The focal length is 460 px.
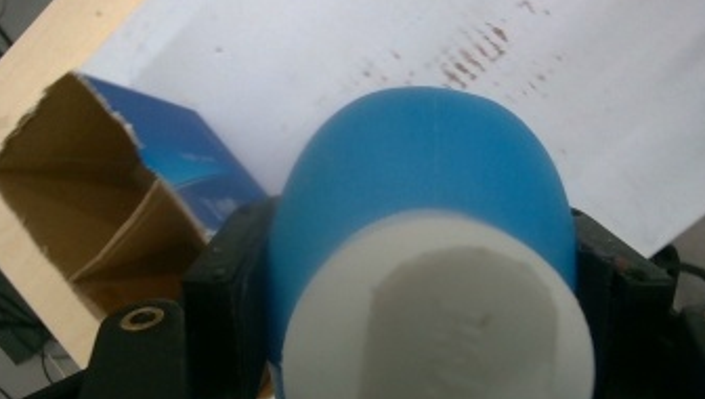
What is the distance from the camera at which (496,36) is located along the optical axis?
410mm

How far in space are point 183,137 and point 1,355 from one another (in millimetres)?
1374

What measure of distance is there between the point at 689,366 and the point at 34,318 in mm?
1531

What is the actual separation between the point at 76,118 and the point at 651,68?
47.5cm

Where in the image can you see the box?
(93, 190)

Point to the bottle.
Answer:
(418, 177)

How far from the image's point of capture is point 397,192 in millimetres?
69

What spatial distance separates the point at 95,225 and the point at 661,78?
1.628 feet

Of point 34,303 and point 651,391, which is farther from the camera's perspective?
point 34,303

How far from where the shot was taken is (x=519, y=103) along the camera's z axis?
1.350 ft

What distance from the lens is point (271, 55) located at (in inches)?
17.47

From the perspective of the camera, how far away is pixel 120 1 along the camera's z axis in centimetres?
47.6

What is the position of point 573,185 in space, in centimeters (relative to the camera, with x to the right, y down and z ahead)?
(20.1, -1.2, 40.9)

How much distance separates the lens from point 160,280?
386 mm

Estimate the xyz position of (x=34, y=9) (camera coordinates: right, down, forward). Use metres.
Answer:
(-0.844, -0.505, 1.214)

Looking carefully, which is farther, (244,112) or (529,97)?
(244,112)

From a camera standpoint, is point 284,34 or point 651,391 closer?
point 651,391

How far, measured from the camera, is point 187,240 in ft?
1.47

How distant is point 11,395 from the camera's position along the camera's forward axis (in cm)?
131.9
